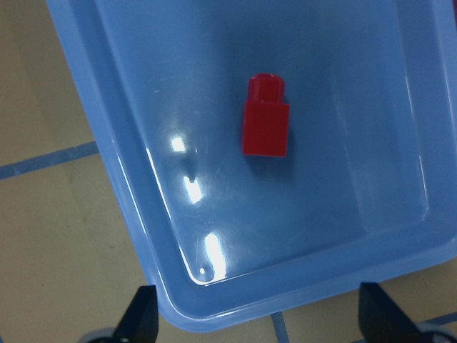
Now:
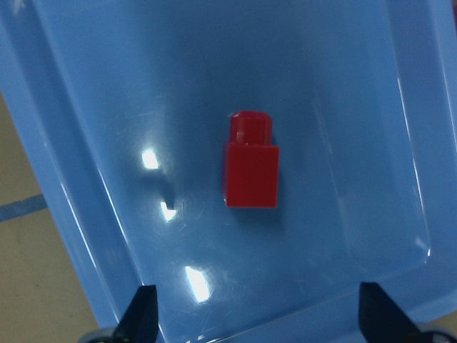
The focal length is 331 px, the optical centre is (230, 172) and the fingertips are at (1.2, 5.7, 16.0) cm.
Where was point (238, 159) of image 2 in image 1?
[254, 114]
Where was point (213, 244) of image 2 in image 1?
[232, 193]
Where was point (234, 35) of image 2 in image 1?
[255, 9]
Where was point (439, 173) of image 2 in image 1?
[436, 137]
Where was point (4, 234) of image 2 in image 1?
[59, 174]
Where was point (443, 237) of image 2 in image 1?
[439, 198]
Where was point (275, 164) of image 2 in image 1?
[286, 119]
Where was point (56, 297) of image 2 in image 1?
[99, 230]
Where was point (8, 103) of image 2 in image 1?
[70, 63]
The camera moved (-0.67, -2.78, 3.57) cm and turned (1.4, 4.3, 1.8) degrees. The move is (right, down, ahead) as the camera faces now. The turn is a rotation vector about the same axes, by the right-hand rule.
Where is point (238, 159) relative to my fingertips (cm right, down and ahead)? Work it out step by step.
Same point in image 1: (254, 114)
Lens distortion: small
Without the rotation = (254, 114) rotated by (-1.4, -4.3, -1.8) degrees = (227, 122)
Parallax in y = 122 - 159 = -37 px
Pixels from centre = 122 - 172 = -50 px
Depth = (focal length × move down - pixels from centre × move ahead) / parallax = (331 × (-2.78) - (-50) × 3.57) / (-37) = (-920.18 - (-178.5)) / (-37) = -741.68 / (-37) = 20.0 cm
Right of the camera = (x - centre x) × depth / focal length = (238 - 230) × 20.0 / 331 = 0.5 cm
Down from the camera = (y - centre y) × depth / focal length = (159 - 172) × 20.0 / 331 = -0.8 cm
Offset = (right, down, depth) - fingertips = (0.5, -0.8, 20.0) - (1.2, 5.7, 16.0) = (-0.7, -6.5, 4.0) cm
Would closing now pinch that exact spot? no
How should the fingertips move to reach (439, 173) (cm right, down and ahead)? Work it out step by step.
Same point in image 1: (436, 137)
Lens distortion: small
Without the rotation = (436, 137) rotated by (-1.4, -4.3, -1.8) degrees = (402, 141)
Parallax in x = 402 - 439 = -37 px
Pixels from centre = 402 - 230 = 172 px
Depth = (focal length × move right - pixels from centre × move ahead) / parallax = (331 × (-0.67) - 172 × 3.57) / (-37) = (-221.77 - 614.04) / (-37) = -835.81 / (-37) = 22.6 cm
Right of the camera = (x - centre x) × depth / focal length = (439 - 230) × 22.6 / 331 = 14.3 cm
Down from the camera = (y - centre y) × depth / focal length = (173 - 172) × 22.6 / 331 = 0.1 cm
Offset = (right, down, depth) - fingertips = (14.3, 0.1, 22.6) - (1.2, 5.7, 16.0) = (13.1, -5.6, 6.6) cm
Would closing now pinch that exact spot? no
